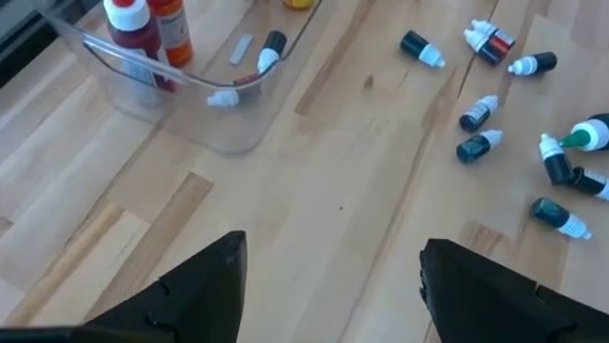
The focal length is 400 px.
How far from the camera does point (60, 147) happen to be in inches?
12.61

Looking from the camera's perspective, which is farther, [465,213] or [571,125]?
[571,125]

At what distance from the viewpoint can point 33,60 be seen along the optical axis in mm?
355

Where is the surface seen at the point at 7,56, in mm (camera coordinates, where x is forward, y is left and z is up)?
(336, 253, 98)

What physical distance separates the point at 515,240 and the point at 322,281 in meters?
0.168

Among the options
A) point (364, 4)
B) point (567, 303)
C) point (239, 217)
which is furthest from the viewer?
point (364, 4)

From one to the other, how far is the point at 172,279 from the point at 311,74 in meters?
0.331

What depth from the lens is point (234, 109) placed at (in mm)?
355

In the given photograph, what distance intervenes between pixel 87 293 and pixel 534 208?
358 millimetres

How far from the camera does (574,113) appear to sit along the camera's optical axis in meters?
0.399

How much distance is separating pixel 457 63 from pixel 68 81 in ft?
1.224

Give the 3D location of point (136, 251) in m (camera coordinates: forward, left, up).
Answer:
(0.292, 0.125, -0.060)

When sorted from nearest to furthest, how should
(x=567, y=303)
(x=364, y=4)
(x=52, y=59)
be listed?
(x=567, y=303) → (x=52, y=59) → (x=364, y=4)

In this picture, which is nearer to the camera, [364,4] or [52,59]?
[52,59]

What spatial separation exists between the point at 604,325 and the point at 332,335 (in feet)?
0.791

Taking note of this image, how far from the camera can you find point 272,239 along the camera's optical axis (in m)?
0.308

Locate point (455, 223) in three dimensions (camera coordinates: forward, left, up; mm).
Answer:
(332, -126, -44)

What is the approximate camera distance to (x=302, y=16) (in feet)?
1.357

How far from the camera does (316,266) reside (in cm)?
30.3

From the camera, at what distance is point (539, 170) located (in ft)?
1.195

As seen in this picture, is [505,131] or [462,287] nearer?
[462,287]

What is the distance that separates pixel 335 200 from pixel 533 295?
0.258 meters

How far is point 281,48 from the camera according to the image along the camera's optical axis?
1.216 ft
